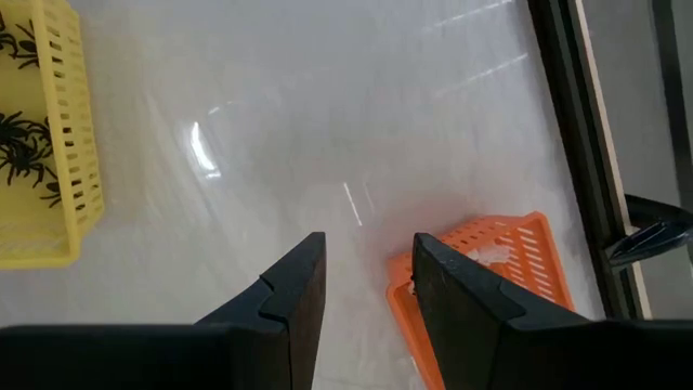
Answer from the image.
Were the orange basket at (x=533, y=270) exchanged with an item placed at the very middle of the picture, in which direction, right or left, would the item be carried?
Right

Would it be wrong to say the part of the yellow basket at (x=39, y=243) is in the right half of the picture?
Yes

